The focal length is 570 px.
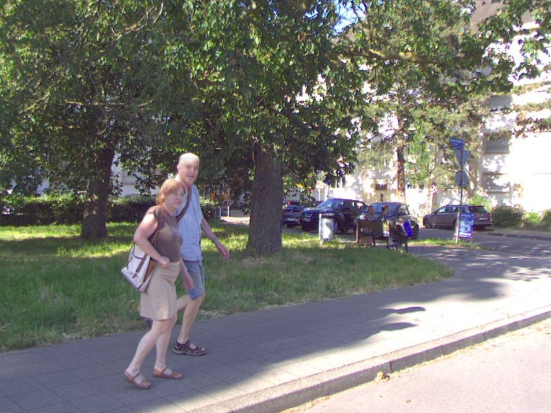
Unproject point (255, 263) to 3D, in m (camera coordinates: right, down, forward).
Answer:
(-0.41, 1.05, 11.13)

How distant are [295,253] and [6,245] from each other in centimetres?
711

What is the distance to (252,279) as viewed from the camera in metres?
8.77

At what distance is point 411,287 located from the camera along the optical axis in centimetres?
937

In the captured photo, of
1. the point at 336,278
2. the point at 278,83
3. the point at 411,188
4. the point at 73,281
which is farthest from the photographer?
the point at 411,188

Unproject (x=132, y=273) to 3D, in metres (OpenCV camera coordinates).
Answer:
(-1.07, 0.48, 4.19)

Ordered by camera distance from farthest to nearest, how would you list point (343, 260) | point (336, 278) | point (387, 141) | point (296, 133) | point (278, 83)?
point (387, 141)
point (296, 133)
point (343, 260)
point (278, 83)
point (336, 278)

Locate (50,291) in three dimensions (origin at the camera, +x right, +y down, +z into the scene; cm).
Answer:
(-279, 101, 682)

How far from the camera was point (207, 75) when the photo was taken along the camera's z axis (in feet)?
30.8

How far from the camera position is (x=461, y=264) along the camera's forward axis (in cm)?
1292

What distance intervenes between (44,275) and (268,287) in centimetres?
331

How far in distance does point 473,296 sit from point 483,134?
1742 inches

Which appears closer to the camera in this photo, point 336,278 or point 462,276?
point 336,278

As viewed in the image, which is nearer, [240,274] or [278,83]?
[240,274]

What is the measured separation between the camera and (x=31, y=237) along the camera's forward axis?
15868mm

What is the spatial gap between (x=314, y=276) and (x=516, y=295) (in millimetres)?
3040

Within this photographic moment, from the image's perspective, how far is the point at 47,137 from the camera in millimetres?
18439

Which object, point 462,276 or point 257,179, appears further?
point 257,179

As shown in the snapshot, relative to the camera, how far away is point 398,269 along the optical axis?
10948mm

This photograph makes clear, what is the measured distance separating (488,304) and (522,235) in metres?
22.1

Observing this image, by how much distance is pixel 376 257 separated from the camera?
12440 millimetres

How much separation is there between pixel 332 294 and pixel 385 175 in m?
49.2

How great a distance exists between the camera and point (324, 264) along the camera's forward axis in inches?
426
